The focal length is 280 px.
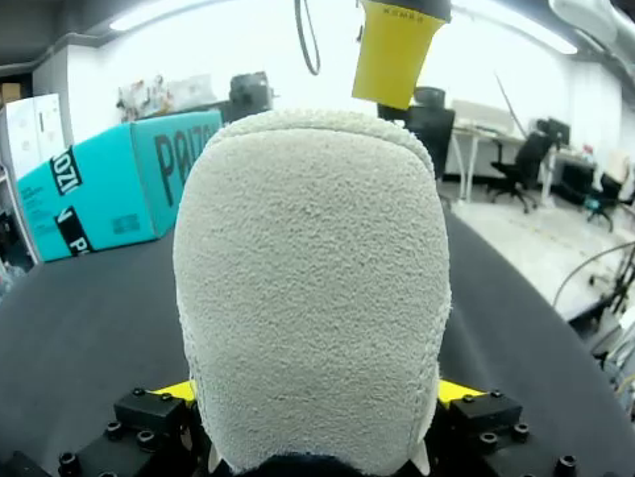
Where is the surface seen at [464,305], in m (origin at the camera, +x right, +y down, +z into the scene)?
(0.106, 0.045, 0.177)

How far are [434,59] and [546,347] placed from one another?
349.5cm

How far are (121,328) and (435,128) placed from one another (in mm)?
2276

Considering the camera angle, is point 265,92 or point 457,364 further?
point 265,92

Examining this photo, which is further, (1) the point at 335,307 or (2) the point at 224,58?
(2) the point at 224,58

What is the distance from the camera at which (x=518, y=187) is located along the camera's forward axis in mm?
2843

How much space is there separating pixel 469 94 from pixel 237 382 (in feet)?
12.435

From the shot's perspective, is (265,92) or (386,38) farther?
(265,92)

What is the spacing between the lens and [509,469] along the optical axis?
3.6 centimetres

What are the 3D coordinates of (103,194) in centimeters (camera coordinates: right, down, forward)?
(-27.8, -6.8, 28.3)

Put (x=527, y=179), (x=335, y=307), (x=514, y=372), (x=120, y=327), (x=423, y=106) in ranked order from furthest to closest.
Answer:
(x=527, y=179)
(x=423, y=106)
(x=120, y=327)
(x=514, y=372)
(x=335, y=307)

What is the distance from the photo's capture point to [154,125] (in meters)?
0.311

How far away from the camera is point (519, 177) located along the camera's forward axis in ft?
7.911

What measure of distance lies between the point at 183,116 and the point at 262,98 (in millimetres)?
2311

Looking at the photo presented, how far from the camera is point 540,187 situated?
3.034 m

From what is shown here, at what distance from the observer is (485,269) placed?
216mm

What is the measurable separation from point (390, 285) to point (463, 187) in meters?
3.104

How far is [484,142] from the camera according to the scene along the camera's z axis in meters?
2.992

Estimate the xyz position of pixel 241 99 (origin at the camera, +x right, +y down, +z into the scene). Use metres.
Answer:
(-0.714, -1.347, 2.361)

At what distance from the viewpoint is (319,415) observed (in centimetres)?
5.2

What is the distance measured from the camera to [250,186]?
0.055 metres

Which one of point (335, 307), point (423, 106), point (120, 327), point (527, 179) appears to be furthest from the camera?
point (527, 179)

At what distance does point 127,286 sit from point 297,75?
298.8 cm
